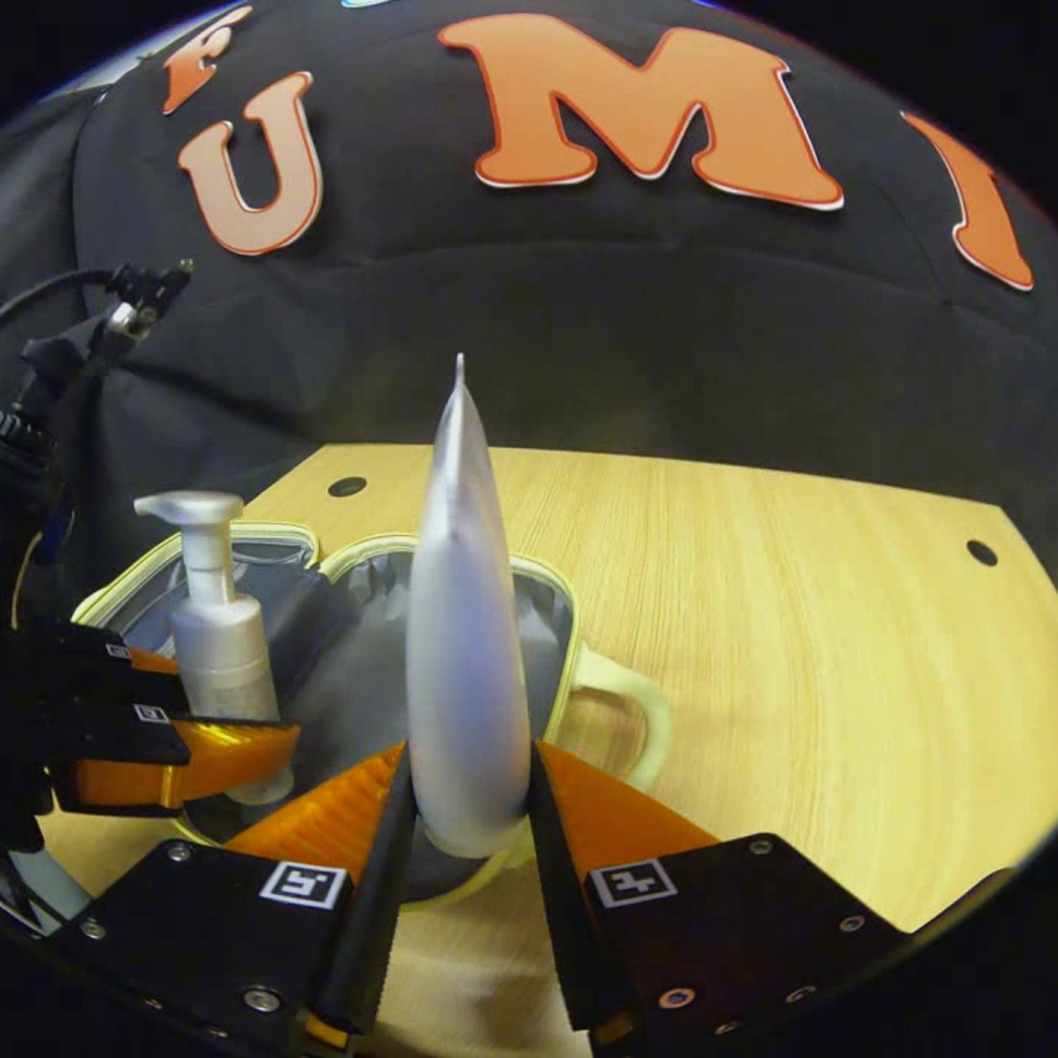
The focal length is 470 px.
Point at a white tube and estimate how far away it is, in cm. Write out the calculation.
Pixel: (468, 707)
Opposite edges: (408, 609), (513, 604)
Apparent span = √((513 − 408)² + (609 − 604)²) = 105 px
Actual span ≈ 2.5 cm
Depth = focal length × actual span / apparent span = 470 × 2.5 / 105 = 11.2 cm
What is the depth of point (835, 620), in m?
0.325
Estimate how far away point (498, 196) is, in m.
0.353
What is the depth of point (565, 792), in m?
0.108
